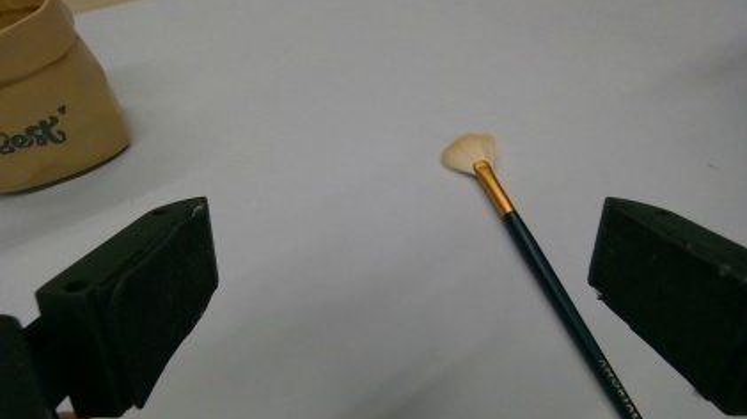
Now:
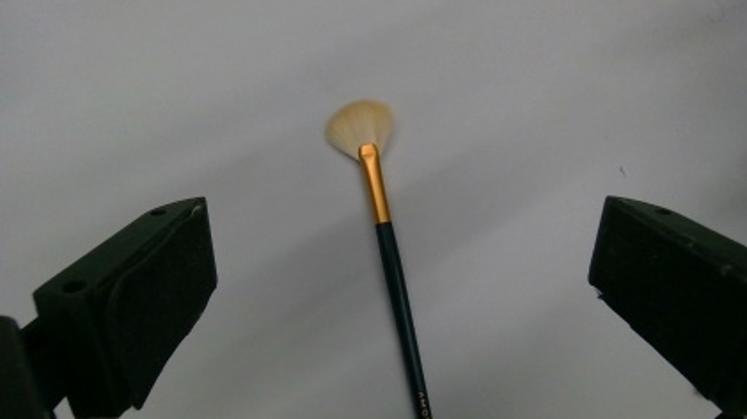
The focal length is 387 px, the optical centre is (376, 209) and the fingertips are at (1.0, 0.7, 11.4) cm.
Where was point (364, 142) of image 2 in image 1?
[477, 160]
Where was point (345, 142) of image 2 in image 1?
[460, 163]
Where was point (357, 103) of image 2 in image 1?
[466, 136]
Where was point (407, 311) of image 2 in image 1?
[553, 280]
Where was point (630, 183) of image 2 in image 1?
[723, 176]
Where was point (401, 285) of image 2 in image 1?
[538, 256]
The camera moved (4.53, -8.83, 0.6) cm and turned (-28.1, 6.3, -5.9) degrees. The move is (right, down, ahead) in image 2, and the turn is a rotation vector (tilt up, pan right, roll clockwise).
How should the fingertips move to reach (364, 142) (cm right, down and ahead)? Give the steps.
In image 1: (477, 160)
Lens distortion: small
With the camera's turn undone = (477, 160) rotated by (28.1, -6.3, 5.9) degrees = (464, -49)
Disparity in y = -49 - 142 = -191 px
Pixels from centre = -49 - 209 = -258 px
Depth = (focal length * move down - pixels from centre * move ahead) / disparity = (387 * (-8.83) - (-258) * 0.6) / (-191) = (-3417.21 - (-154.8)) / (-191) = -3262.41 / (-191) = 17.1 cm
Right of the camera = (x - centre x) * depth / focal length = (364 - 376) * 17.1 / 387 = -0.5 cm
Down from the camera = (y - centre y) * depth / focal length = (142 - 209) * 17.1 / 387 = -3.0 cm
Offset = (right, down, depth) - fingertips = (-0.5, -3.0, 17.1) - (1.0, 0.7, 11.4) = (-1.5, -3.7, 5.7) cm
Between the fingers? no
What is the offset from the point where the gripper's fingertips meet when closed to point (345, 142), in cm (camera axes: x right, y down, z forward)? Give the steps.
In image 1: (460, 163)
Lens distortion: small
With the camera's turn undone = (460, 163) rotated by (28.1, -6.3, 5.9) degrees = (444, -48)
Disparity in y = -48 - 142 = -190 px
Pixels from centre = -48 - 209 = -257 px
Depth = (focal length * move down - pixels from centre * move ahead) / disparity = (387 * (-8.83) - (-257) * 0.6) / (-190) = (-3417.21 - (-154.2)) / (-190) = -3263.01 / (-190) = 17.2 cm
Right of the camera = (x - centre x) * depth / focal length = (345 - 376) * 17.2 / 387 = -1.4 cm
Down from the camera = (y - centre y) * depth / focal length = (142 - 209) * 17.2 / 387 = -3.0 cm
Offset = (right, down, depth) - fingertips = (-1.4, -3.0, 17.2) - (1.0, 0.7, 11.4) = (-2.4, -3.7, 5.8) cm
Between the fingers? no
